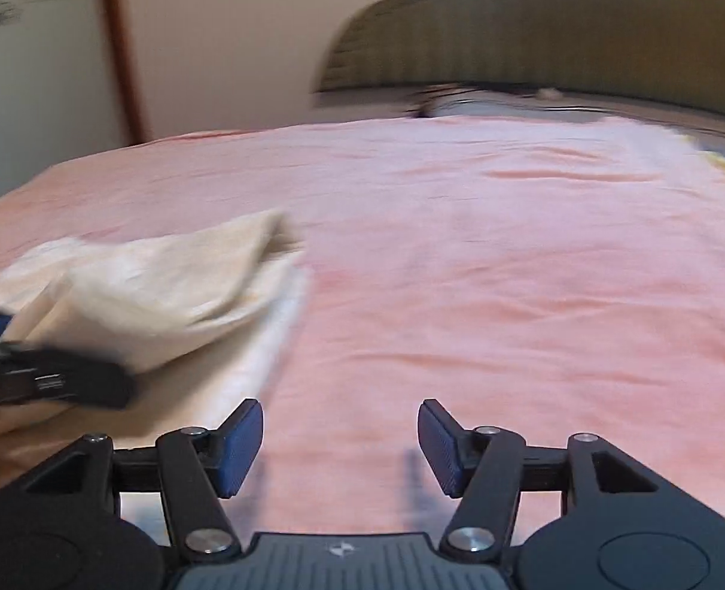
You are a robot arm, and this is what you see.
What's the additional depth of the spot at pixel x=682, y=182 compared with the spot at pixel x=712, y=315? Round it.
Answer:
19 centimetres
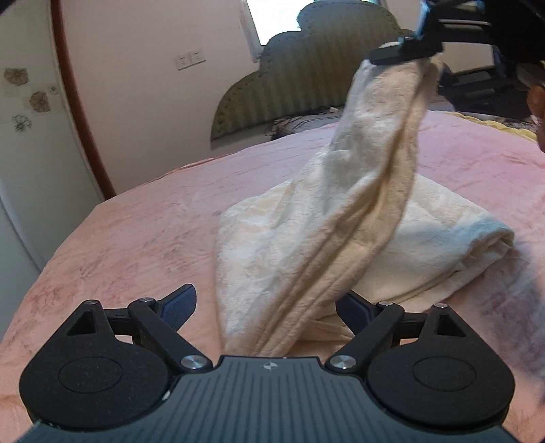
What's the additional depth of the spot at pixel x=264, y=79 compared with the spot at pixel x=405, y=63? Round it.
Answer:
119 centimetres
